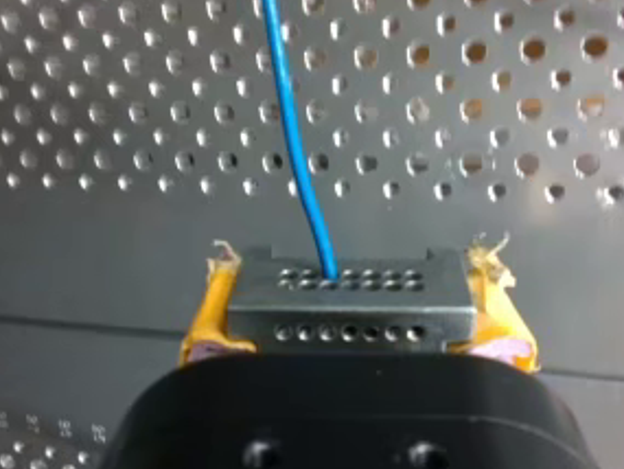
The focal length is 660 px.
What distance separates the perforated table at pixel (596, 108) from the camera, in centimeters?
~22.9 centimeters
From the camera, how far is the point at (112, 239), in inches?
~12.2 inches
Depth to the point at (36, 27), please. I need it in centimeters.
~30.0 centimeters
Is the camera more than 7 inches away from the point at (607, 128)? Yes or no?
Yes
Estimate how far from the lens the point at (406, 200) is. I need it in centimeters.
~25.9 centimeters
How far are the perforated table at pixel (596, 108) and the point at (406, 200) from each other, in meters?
~0.076 meters
